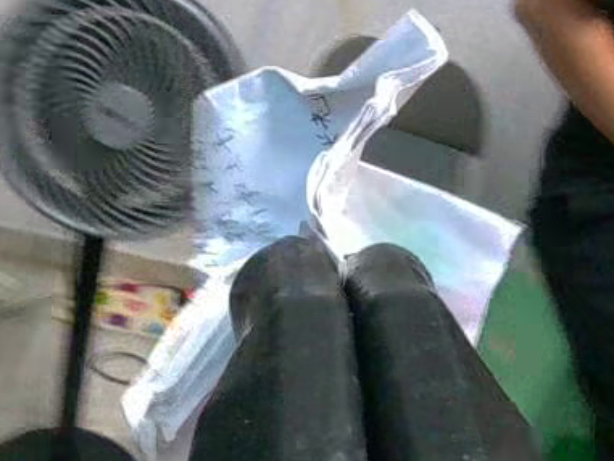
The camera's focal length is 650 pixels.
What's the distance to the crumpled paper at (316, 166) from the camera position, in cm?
12.2 centimetres
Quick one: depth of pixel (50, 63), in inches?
23.3 inches
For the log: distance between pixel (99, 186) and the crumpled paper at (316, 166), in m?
0.558 metres
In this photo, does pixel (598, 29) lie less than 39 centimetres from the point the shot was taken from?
No
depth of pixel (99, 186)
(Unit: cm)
63.9 centimetres
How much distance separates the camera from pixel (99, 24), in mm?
591 millimetres
